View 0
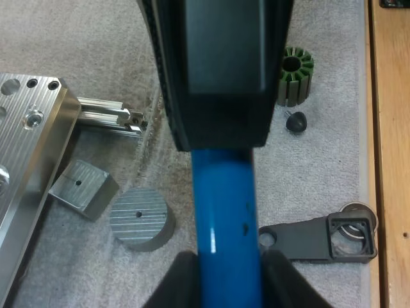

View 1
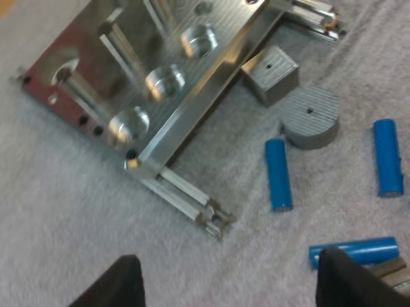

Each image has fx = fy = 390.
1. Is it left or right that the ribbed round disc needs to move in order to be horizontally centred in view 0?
right
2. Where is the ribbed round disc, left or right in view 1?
right
